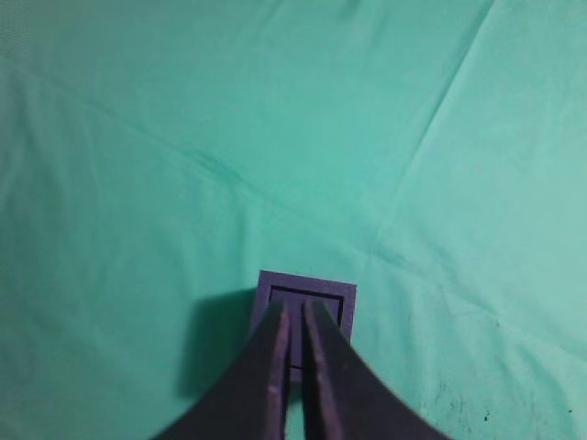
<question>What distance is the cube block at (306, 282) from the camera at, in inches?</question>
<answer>Roughly 14.4 in from the viewpoint.</answer>
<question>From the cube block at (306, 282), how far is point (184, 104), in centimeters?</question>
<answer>Around 27.9 cm, point to point.</answer>
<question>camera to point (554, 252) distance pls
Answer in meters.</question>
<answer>The depth is 0.431 m.</answer>
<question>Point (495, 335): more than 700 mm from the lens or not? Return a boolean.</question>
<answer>false</answer>
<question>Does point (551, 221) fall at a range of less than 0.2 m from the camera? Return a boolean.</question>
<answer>false</answer>
